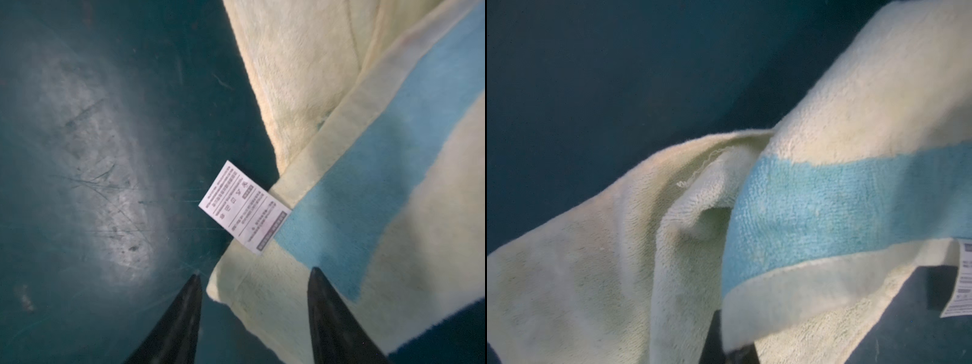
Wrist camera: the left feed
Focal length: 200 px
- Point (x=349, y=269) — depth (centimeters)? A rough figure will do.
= 12
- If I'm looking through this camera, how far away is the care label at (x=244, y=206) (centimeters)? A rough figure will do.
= 12
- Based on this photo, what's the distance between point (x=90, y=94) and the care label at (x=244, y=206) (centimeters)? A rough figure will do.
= 10
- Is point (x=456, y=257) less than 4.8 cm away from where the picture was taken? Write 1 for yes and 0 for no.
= 0
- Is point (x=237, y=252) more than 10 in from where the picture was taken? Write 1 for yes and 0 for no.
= 0
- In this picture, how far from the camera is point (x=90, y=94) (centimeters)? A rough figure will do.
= 10
